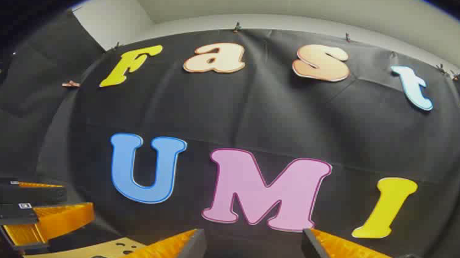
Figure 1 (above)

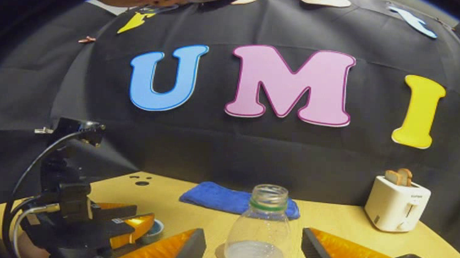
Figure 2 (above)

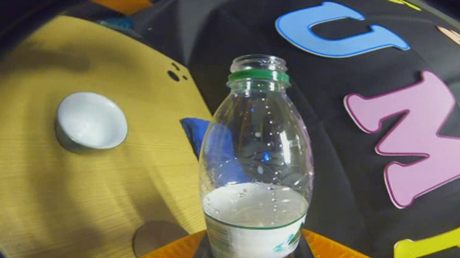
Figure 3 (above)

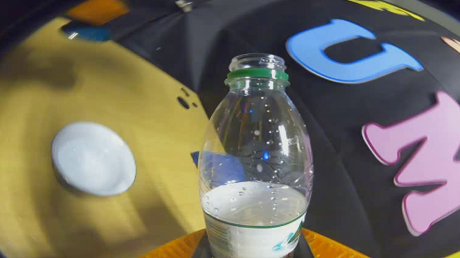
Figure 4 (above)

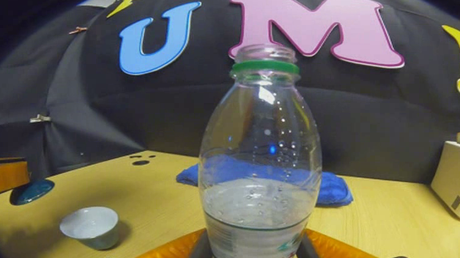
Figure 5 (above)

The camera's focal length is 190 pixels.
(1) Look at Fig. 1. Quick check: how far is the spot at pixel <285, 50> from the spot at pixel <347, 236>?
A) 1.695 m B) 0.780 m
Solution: B
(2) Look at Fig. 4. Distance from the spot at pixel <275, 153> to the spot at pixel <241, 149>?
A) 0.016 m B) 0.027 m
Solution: A
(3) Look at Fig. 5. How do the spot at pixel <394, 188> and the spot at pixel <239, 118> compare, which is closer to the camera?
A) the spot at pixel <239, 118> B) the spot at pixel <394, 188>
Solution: A
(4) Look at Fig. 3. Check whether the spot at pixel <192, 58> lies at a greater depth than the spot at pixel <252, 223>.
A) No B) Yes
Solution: B
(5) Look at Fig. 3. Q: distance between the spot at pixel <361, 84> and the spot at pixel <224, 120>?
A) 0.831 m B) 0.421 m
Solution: B
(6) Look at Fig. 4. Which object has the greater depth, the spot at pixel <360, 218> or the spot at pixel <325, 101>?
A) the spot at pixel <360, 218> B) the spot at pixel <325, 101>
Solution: B
